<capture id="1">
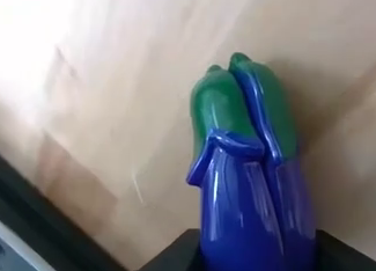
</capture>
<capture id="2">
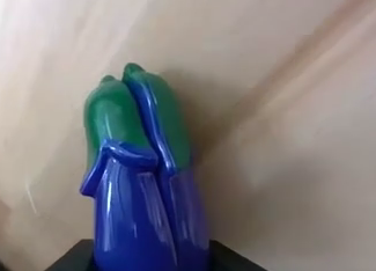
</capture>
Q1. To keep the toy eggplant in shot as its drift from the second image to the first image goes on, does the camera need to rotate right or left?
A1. Right

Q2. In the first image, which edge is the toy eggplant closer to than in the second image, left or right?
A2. Right

